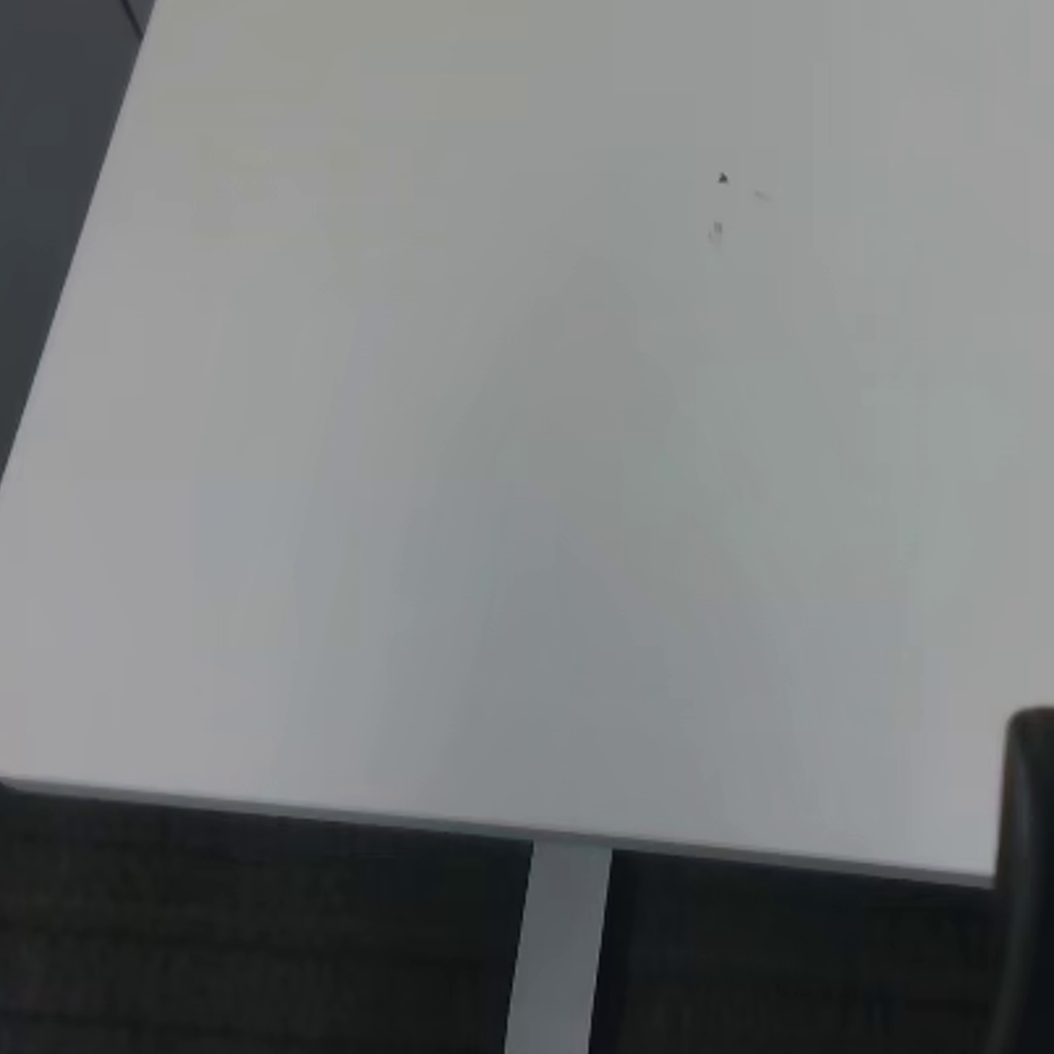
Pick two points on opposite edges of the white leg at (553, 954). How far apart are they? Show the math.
Real span ≈ 5.7 cm
Edges: (518, 950), (596, 960)
Apparent span = √((596 − 518)² + (960 − 950)²) = 79 px
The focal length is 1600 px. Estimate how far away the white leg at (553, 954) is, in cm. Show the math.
Distance from the camera = focal length × real span / apparent span = 1600 × 5.7 / 79 = 115.4 cm
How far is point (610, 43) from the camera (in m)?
0.590
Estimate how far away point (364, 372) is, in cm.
53.3
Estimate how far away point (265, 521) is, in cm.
51.1
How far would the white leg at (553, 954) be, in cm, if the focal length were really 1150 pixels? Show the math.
Distance from the camera = focal length × real span / apparent span = 1150 × 5.7 / 79 = 83.0 cm
